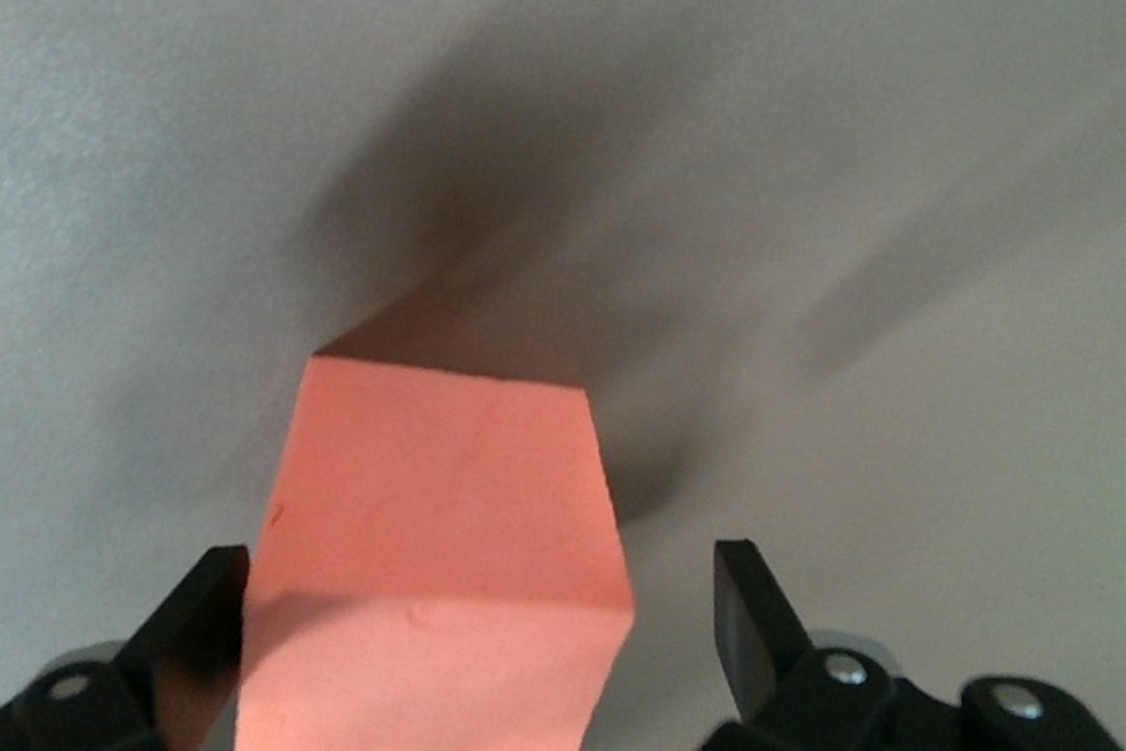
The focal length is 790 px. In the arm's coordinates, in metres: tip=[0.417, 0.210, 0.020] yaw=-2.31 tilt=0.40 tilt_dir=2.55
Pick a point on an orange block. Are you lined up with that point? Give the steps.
Orange block: pixel (435, 571)
Where the gripper would land: (487, 552)
Offset right in the picture ~ -0.008 m
Offset up in the picture ~ 0.032 m (measured in the arm's xy plane; from this camera angle, the point appears below the landing spot)
Picture right, in the arm's axes = (cos(yaw), sin(yaw)) = (cos(-2.31), sin(-2.31)) = (-0.674, -0.739)
Picture up, in the arm's axes = (-sin(yaw), cos(yaw)) = (0.739, -0.674)
Move = offset right * picture right + offset up * picture up = -0.008 * (-0.674, -0.739) + 0.032 * (0.739, -0.674) = (0.029, -0.016) m
Goal = tip + move = (0.417, 0.210) + (0.029, -0.016) = (0.446, 0.194) m
Distance to move = sqrt(0.029**2 + (-0.016)**2) = 0.033 m
Lined up (within 0.02 m)? 0.033 >= 0.02, so no
